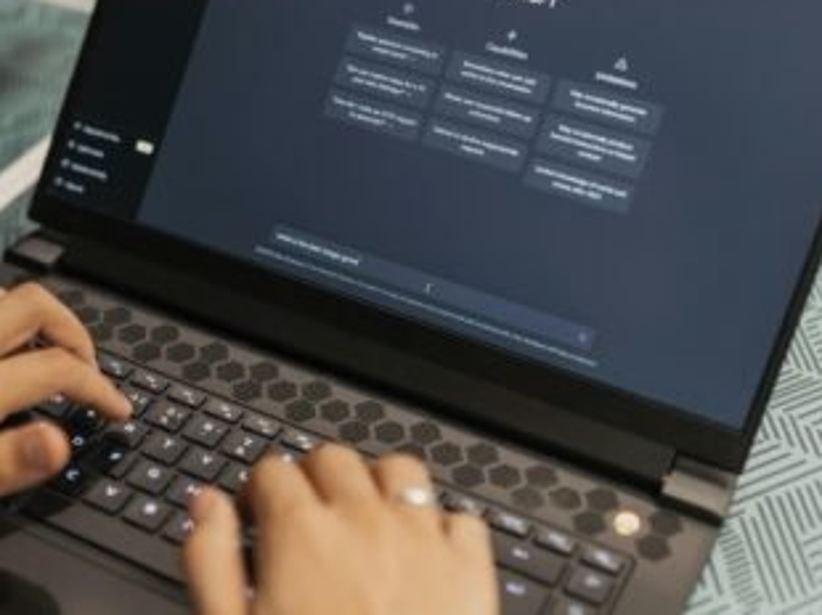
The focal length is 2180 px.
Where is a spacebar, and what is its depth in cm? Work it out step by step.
Position in the image: (107, 534)
Edge pixels: (30, 499), (184, 579)
Apparent size = √((184 - 30)² + (579 - 499)²) = 174 px
Actual size ≈ 7.6 cm
Distance from the camera = focal length × actual size / apparent size = 2180 × 7.6 / 174 = 95.2 cm
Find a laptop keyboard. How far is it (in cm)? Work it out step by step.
Position in the image: (224, 451)
Edge pixels: (38, 414), (627, 573)
Apparent size = √((627 - 38)² + (573 - 414)²) = 610 px
Actual size ≈ 27.5 cm
Distance from the camera = focal length × actual size / apparent size = 2180 × 27.5 / 610 = 98.3 cm
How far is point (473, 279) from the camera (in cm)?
103.3
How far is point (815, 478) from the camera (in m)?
1.035
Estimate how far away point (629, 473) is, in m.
0.983
